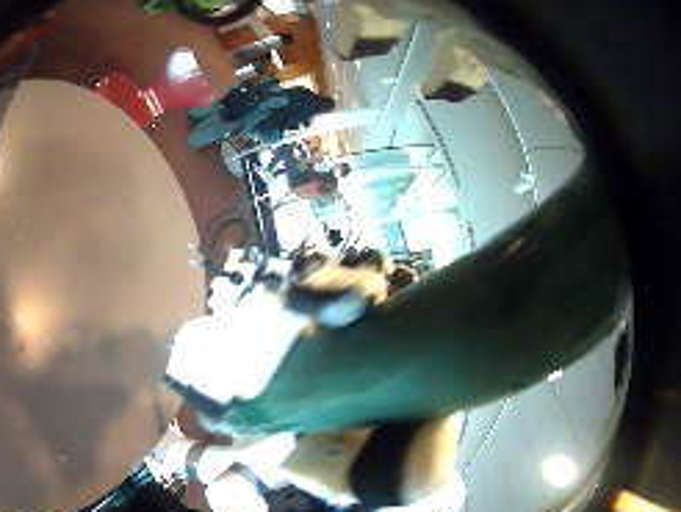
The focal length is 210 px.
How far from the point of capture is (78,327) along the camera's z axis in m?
0.134

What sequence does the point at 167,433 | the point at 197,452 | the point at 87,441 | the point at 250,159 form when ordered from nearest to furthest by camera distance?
the point at 87,441
the point at 197,452
the point at 167,433
the point at 250,159

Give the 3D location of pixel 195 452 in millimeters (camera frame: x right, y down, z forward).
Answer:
(-263, 388, 214)

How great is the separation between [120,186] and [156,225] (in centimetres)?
13.1

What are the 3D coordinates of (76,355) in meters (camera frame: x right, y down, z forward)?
(-0.384, 0.118, 0.111)

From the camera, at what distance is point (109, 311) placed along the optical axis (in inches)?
7.99

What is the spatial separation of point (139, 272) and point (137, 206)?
0.165 meters

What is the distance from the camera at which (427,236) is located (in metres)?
4.859

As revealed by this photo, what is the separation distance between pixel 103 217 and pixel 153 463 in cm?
57.8

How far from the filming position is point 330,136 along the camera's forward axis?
4.855 meters

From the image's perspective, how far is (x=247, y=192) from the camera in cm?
318.4

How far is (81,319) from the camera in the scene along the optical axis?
0.144 metres

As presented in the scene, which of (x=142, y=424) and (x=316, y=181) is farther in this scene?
(x=316, y=181)

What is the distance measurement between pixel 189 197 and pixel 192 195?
61 millimetres

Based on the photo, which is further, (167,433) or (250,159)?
(250,159)

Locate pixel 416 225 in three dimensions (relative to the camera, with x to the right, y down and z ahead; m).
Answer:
(1.653, -0.699, 4.746)

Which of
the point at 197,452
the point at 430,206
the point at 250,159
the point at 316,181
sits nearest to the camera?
the point at 197,452

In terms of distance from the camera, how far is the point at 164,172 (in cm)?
44.9

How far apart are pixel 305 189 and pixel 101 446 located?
2.945 metres

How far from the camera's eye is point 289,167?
2922mm

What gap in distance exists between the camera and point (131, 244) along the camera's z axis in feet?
0.963

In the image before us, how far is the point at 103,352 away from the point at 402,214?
491.3cm

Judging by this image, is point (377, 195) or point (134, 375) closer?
point (134, 375)
